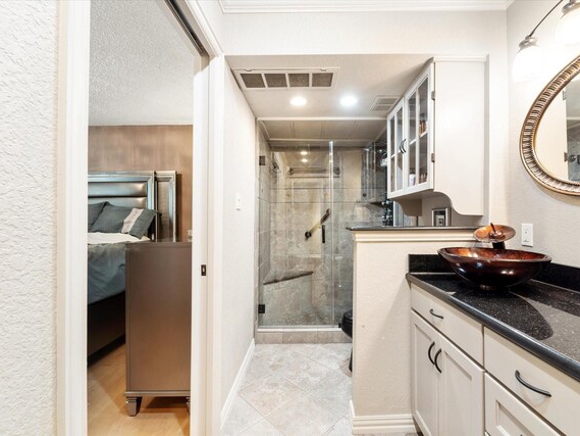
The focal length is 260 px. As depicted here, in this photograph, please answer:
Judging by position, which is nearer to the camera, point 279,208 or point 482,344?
point 482,344

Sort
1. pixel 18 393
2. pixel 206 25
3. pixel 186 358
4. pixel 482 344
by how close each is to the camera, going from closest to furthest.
1. pixel 18 393
2. pixel 482 344
3. pixel 206 25
4. pixel 186 358

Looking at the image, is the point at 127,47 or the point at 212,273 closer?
the point at 212,273

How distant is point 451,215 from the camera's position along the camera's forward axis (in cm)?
184

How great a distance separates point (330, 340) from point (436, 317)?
1.59 metres

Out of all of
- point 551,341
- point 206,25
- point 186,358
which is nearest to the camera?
point 551,341

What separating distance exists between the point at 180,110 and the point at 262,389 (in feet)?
9.11

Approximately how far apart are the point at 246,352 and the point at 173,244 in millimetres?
1188

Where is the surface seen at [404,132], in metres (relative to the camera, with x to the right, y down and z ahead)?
(0.90, -0.67, 1.98)

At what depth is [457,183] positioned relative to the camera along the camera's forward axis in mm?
1529

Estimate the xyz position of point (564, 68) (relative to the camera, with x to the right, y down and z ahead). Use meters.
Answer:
(1.28, -0.69, 1.13)

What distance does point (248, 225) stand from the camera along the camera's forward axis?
224 centimetres

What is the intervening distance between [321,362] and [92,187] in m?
3.34

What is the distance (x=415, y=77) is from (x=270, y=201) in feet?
6.53

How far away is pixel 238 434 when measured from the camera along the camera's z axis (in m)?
1.50

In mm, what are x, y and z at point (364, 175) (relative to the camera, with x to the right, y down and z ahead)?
(950, -540, 3201)

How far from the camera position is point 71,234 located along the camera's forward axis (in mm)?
579

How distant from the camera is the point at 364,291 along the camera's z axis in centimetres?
147

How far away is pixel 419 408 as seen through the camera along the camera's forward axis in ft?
4.36

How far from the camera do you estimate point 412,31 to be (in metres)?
1.51

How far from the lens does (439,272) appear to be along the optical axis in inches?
57.1

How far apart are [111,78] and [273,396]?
2840 millimetres
